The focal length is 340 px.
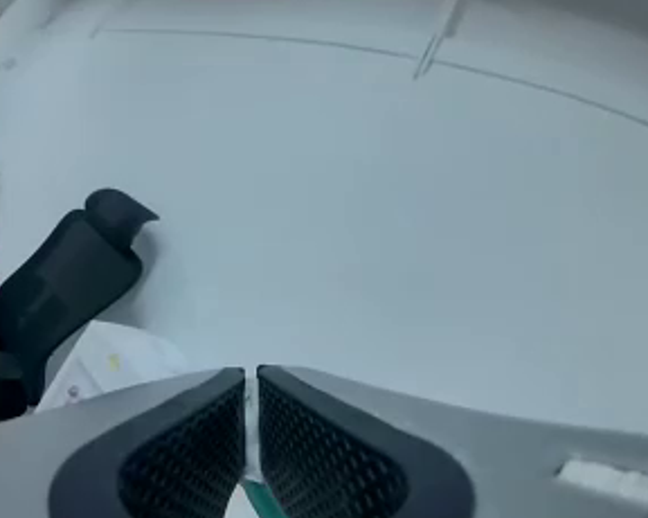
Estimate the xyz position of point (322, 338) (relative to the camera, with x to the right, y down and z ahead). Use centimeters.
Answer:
(0.0, 22.1, 96.2)

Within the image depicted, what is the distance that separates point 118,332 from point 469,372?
913 millimetres

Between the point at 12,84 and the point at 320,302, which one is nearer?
the point at 320,302

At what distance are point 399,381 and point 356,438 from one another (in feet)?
2.85

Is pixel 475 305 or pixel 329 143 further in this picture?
pixel 329 143

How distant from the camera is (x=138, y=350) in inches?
31.67

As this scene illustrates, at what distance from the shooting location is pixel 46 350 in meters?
0.84

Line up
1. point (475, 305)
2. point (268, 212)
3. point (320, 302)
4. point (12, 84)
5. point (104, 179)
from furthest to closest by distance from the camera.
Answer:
point (12, 84) → point (104, 179) → point (268, 212) → point (320, 302) → point (475, 305)

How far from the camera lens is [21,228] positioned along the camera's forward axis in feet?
4.67

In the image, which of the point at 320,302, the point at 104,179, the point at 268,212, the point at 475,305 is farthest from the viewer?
the point at 104,179

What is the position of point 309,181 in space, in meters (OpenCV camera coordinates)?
(-0.045, -0.257, 1.121)

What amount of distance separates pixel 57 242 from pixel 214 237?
0.63 m

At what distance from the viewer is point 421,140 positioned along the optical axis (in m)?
1.07

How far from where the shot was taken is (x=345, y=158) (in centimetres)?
111.7

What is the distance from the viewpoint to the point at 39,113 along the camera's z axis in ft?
5.95

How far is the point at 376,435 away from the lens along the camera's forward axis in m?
0.08

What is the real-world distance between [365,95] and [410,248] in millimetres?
603

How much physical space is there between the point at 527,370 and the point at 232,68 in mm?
1605

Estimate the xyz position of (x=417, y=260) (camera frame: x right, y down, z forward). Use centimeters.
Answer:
(25.9, 0.6, 96.9)

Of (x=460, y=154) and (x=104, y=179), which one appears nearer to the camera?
(x=460, y=154)

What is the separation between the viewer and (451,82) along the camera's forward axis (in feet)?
3.67

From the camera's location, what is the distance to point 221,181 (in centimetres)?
120.6

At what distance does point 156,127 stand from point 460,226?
1.35 meters
